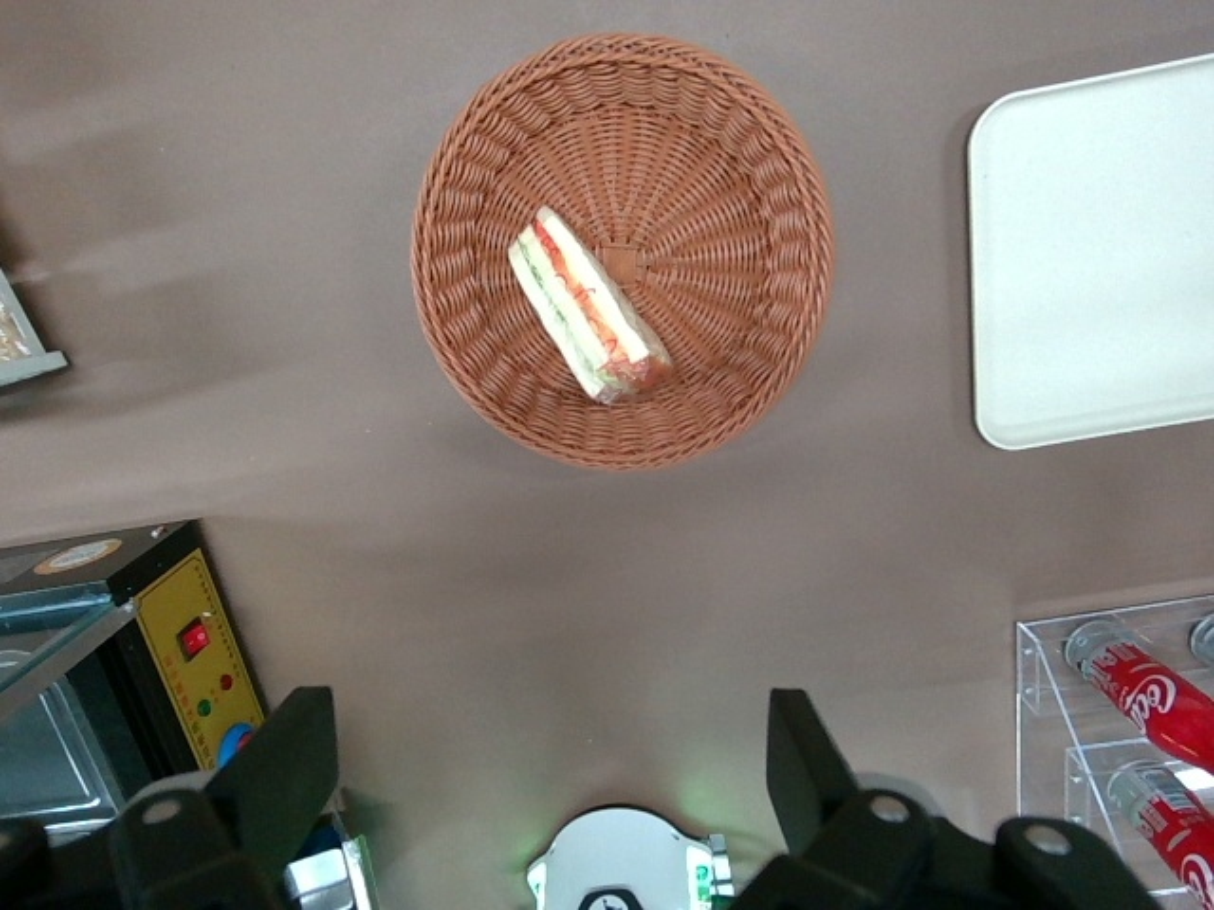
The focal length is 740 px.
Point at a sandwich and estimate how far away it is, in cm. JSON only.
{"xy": [588, 313], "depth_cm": 47.4}
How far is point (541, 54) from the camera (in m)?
0.467
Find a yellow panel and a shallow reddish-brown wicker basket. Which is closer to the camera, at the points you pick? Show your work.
Yellow panel: at (179, 643), depth: about 58.4 cm
Shallow reddish-brown wicker basket: at (759, 171), depth: about 51.5 cm
Compare the depths: 51.5 < 58.4
Answer: shallow reddish-brown wicker basket
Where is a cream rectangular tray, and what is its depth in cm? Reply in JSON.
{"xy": [1101, 245], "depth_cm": 54.9}
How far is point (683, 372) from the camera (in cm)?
57.5
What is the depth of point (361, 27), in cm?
51.6
